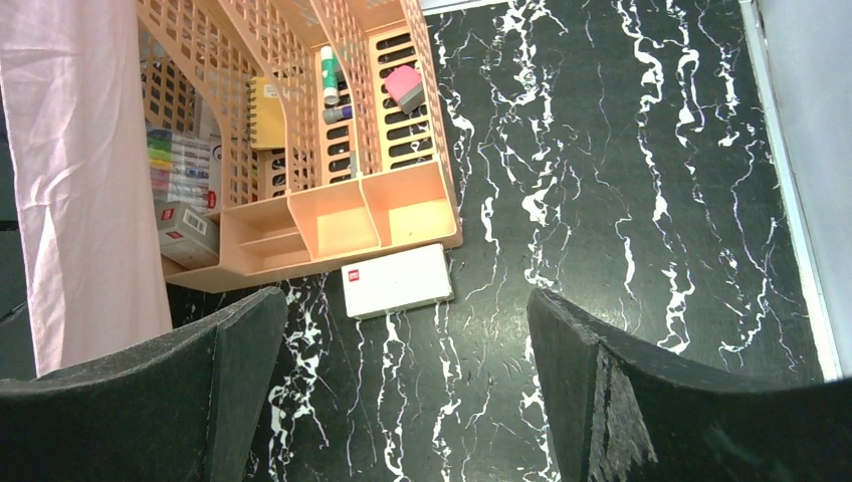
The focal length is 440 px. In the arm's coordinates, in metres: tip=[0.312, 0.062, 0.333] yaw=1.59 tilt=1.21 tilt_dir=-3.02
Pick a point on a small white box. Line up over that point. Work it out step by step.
Small white box: at (398, 281)
Going straight down, the gripper lands at: (498, 359)
Error right in the image: about -0.095 m
Error up in the image: about 0.079 m
Image right, in the arm's axes = (cos(yaw), sin(yaw)) = (cos(1.59), sin(1.59)) = (-0.019, 1.000)
Image up, in the arm's axes = (-sin(yaw), cos(yaw)) = (-1.000, -0.019)
Move = error right * image right + error up * image up = -0.095 * (-0.019, 1.000) + 0.079 * (-1.000, -0.019) = (-0.077, -0.097) m
New position = tip + move = (0.312, 0.062) + (-0.077, -0.097) = (0.235, -0.035) m
Distance to move = sqrt((-0.077)^2 + (-0.097)^2) = 0.124 m
Already lined up (within 0.02 m)? 0.124 >= 0.02, so no
